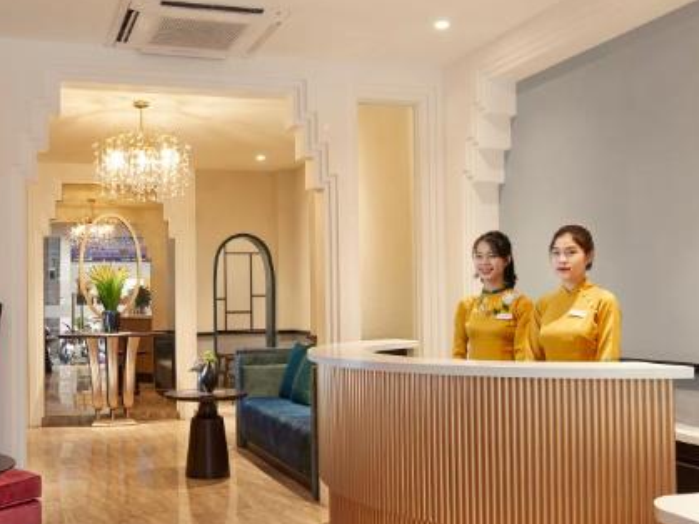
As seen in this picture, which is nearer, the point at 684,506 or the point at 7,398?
the point at 684,506

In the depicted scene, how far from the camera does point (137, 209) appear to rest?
11.4 meters

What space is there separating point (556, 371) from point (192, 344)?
23.3ft

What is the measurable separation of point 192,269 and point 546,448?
23.0 feet

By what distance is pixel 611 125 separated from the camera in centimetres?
526

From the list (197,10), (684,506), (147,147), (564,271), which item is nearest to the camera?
(684,506)

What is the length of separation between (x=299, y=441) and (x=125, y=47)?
2.85 m

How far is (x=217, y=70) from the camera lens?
222 inches

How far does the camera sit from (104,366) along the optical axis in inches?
384

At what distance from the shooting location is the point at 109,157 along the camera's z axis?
7.63 metres

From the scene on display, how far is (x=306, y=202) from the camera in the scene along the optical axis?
34.7ft

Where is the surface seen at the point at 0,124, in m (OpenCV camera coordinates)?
(-2.14, -0.84, 5.06)

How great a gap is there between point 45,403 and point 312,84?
6428 mm

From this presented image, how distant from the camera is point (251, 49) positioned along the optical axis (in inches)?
213

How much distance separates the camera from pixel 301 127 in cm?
593

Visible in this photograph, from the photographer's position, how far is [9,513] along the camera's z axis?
390 centimetres

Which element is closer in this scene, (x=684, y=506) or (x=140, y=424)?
(x=684, y=506)

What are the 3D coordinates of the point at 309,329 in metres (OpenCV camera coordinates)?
(-0.55, 0.87, 10.88)

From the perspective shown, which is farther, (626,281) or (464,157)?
(464,157)

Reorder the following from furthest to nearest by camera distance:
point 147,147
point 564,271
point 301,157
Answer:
point 147,147
point 301,157
point 564,271

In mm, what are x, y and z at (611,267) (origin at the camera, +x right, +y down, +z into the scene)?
(1505, 41, 5234)

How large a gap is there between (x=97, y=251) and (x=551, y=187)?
7268 mm

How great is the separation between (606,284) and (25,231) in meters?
3.51
